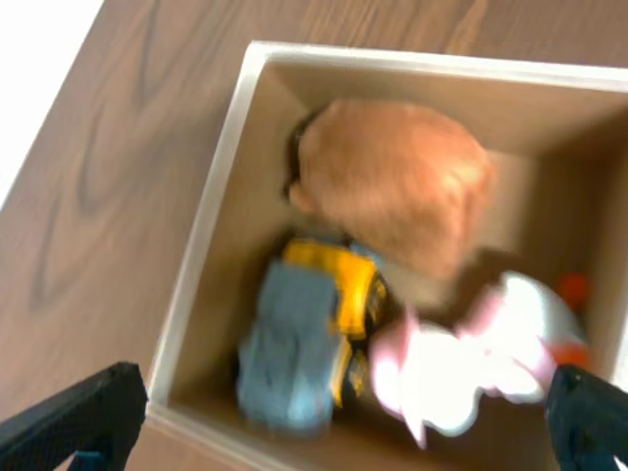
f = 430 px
Question: Guess how far the point at (189, 106) is from the lens. Answer in a sentence.
Answer: It's about 14.3 inches away.

Question: How far is the point at (530, 302) away from the point at (474, 289)? Answer in a sentence.
Answer: It's about 2.1 inches.

Question: Need to know the nearer one: the point at (530, 302) or the point at (619, 363). Answer in a sentence.
Answer: The point at (619, 363) is closer.

Question: Is the point at (96, 412) set back farther from the camera than the point at (7, 228)? Reply YES or NO.
Answer: NO.

Question: is the point at (474, 289) further away than 20 inches from cam
Reply YES or NO.
Answer: NO.

